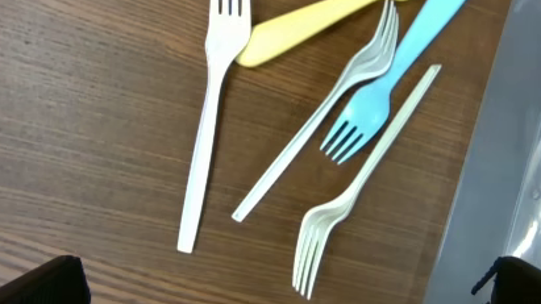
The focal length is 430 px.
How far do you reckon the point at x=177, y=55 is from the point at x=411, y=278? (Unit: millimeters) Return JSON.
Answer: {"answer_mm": 198}
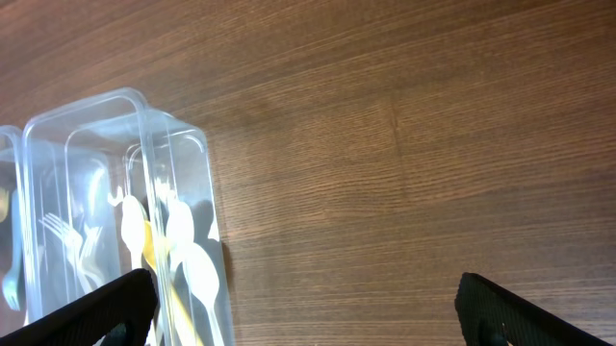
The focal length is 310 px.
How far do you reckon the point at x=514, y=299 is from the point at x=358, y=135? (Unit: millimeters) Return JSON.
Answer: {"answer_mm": 223}
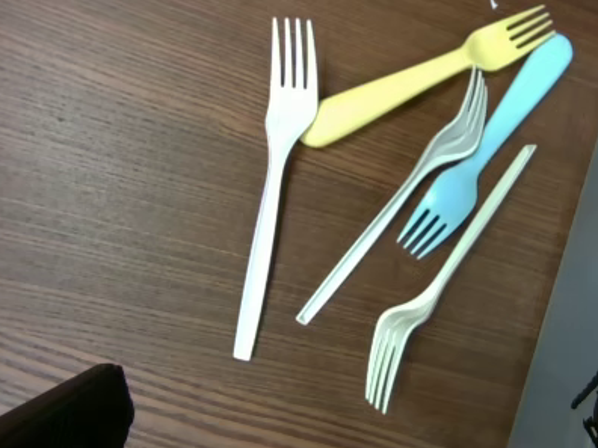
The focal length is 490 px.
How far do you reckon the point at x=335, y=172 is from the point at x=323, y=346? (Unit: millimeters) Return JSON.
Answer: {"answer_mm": 90}
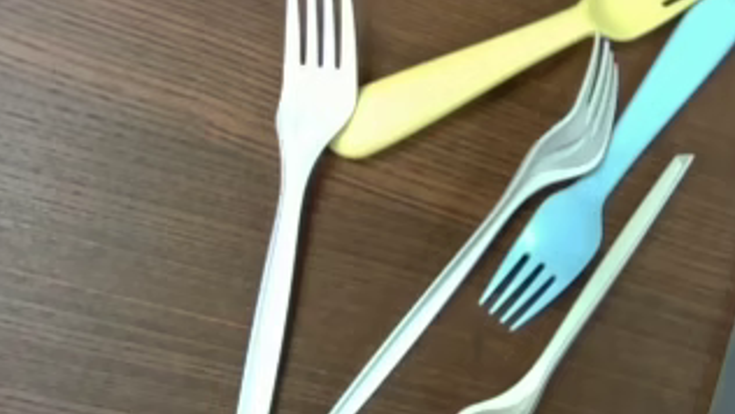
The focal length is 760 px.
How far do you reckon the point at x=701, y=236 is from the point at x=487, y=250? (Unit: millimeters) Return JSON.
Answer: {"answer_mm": 83}
